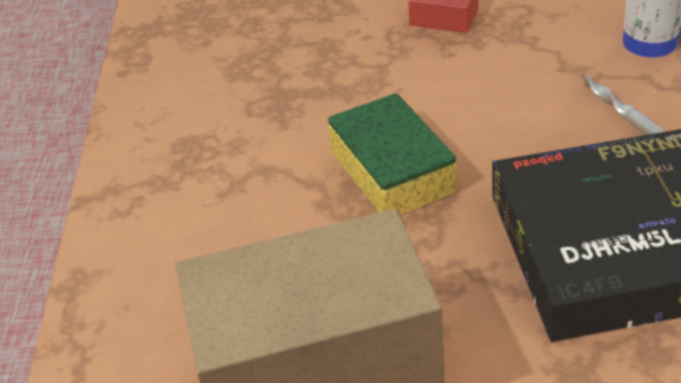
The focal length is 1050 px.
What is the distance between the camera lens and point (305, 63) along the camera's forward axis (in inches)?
36.13

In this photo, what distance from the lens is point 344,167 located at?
80.4 centimetres

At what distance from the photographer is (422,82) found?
88.2cm

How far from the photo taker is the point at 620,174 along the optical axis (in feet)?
2.367

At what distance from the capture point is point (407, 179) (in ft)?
2.434

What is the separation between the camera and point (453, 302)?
695 millimetres

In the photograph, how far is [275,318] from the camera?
583 millimetres

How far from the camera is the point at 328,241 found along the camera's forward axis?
625mm

